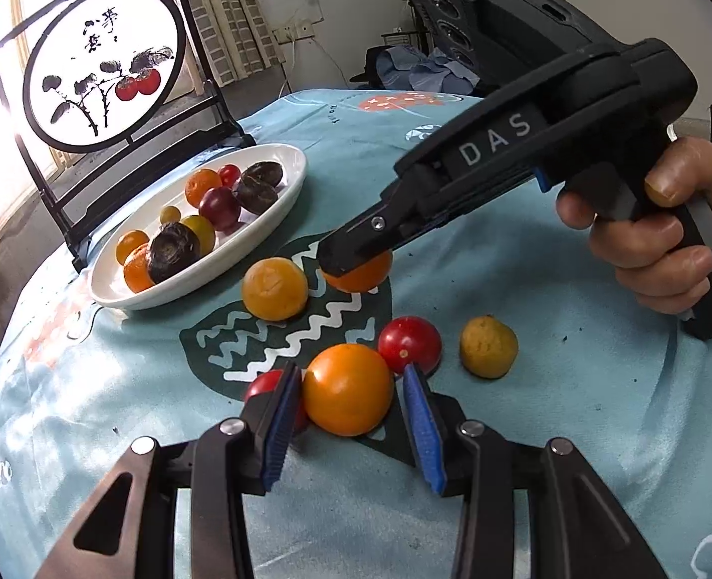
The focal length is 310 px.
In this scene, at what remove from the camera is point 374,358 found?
0.399ft

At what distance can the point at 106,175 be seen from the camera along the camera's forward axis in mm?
748

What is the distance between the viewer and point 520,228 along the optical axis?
19.3 cm

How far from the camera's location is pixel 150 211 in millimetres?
319

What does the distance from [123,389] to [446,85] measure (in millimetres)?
1165

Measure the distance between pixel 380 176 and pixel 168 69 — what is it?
40.4cm

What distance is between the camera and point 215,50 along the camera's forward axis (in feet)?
2.151

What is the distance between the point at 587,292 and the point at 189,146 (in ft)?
1.886

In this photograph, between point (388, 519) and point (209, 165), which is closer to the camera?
point (388, 519)

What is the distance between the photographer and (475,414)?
12.0cm

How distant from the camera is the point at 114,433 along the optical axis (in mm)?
140

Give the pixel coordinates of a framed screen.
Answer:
(101, 63)

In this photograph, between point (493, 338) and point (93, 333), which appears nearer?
point (493, 338)

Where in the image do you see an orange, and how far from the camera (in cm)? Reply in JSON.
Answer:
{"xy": [347, 397], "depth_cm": 10.9}

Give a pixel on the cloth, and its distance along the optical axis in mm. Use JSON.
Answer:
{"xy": [552, 424], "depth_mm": 105}

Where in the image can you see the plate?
(296, 164)

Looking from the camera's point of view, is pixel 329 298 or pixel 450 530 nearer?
pixel 450 530

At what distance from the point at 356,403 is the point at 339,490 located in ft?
0.137

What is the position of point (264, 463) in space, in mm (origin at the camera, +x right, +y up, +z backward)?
(-24, -45, -68)

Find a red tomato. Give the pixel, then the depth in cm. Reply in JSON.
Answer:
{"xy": [410, 344], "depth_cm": 12.6}

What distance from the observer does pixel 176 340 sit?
0.185 m

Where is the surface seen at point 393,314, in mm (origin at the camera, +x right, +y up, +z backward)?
(21, -14, -169)

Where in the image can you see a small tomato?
(264,387)
